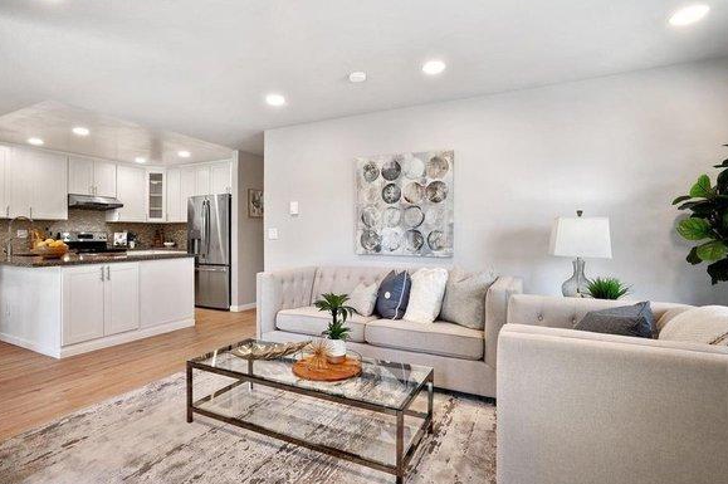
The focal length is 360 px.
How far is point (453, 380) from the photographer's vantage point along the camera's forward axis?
8.09 feet

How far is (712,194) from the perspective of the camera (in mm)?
2100

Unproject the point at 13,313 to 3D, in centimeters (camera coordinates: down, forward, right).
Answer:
(74, 371, -361)

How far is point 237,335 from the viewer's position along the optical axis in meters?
4.11

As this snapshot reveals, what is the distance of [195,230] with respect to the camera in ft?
18.8

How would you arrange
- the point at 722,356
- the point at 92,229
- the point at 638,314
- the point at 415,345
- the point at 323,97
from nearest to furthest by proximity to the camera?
the point at 722,356 < the point at 638,314 < the point at 415,345 < the point at 323,97 < the point at 92,229

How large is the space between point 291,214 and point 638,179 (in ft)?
10.7

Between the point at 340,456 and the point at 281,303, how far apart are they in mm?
1743

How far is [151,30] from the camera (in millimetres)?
2162

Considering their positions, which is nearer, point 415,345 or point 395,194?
point 415,345

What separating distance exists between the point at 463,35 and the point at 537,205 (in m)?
1.52

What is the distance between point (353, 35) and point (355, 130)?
5.05 ft

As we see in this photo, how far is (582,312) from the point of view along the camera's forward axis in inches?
76.7

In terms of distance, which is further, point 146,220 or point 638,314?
point 146,220

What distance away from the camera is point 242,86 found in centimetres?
298

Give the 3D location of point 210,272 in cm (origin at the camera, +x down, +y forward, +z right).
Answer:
(47, 560, -240)

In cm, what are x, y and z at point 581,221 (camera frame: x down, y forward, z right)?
(-14, 241, 149)

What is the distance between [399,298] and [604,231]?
1.51 metres

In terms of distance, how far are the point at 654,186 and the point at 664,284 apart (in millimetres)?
735

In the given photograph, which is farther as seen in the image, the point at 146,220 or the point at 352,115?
the point at 146,220

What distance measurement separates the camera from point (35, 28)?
7.00 feet

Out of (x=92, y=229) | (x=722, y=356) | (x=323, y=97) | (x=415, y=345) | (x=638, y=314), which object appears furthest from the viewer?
(x=92, y=229)

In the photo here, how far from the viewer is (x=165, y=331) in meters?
4.19
